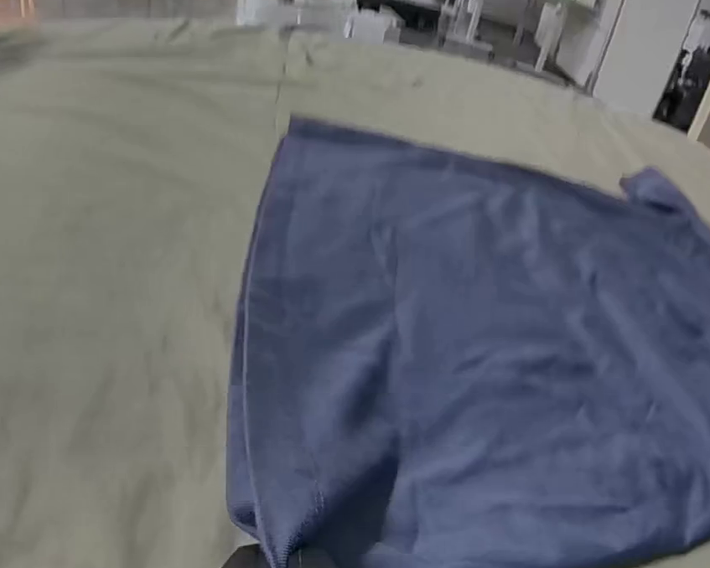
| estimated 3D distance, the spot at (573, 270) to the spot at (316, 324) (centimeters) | 24.0 |
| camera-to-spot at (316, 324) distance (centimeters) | 26.5 |
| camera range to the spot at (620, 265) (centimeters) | 40.8 |
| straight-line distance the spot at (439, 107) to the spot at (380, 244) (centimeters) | 40.4 |
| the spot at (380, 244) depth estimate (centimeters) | 33.8 |
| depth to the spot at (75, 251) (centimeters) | 28.6 |
